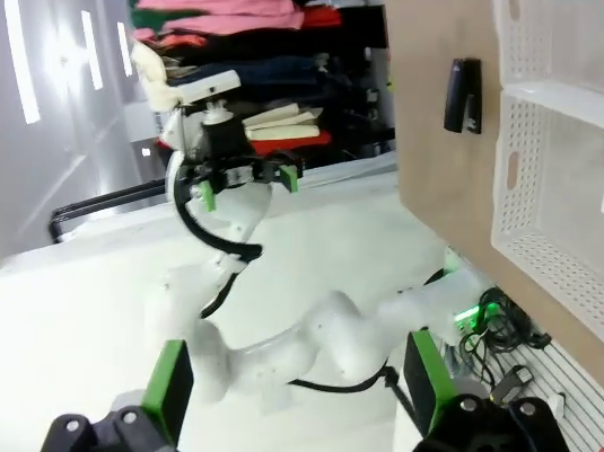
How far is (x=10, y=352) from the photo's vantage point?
1.829 meters

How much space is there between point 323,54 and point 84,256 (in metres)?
1.471

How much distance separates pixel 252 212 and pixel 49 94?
320.7cm

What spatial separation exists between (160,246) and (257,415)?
4.134ft

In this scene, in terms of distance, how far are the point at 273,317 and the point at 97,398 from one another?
1.186 metres

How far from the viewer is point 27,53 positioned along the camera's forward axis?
96.38 inches

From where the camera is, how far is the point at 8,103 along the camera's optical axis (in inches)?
85.52

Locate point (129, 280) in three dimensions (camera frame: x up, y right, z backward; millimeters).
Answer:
(-262, -833, -1849)

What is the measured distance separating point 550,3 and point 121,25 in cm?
601.5

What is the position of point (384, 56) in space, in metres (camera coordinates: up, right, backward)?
(1.193, 0.585, -2.688)

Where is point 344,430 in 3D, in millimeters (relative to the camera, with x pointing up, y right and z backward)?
(-1431, 307, -2620)

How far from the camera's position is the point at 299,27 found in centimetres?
153.9

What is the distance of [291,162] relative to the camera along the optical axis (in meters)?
0.478

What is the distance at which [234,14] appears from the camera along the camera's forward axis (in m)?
1.462

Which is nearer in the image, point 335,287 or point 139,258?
point 139,258

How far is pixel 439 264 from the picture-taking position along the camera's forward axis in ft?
7.551

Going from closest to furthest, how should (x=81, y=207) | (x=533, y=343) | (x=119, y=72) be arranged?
(x=533, y=343), (x=81, y=207), (x=119, y=72)

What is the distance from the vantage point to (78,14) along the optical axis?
3.609 m

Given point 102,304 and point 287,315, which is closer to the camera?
point 102,304

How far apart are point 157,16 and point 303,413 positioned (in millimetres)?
2355

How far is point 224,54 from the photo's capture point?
1.588m

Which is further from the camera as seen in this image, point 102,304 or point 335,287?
point 335,287

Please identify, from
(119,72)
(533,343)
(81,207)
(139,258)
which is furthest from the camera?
(119,72)
